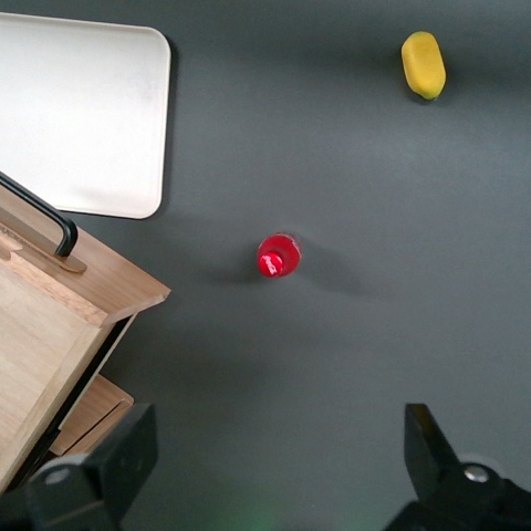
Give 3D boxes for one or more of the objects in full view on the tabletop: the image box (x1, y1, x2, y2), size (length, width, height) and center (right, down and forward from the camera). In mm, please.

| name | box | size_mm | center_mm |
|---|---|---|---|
| red bottle | [258, 233, 301, 278] | [46, 42, 183] | [23, -20, 553] |

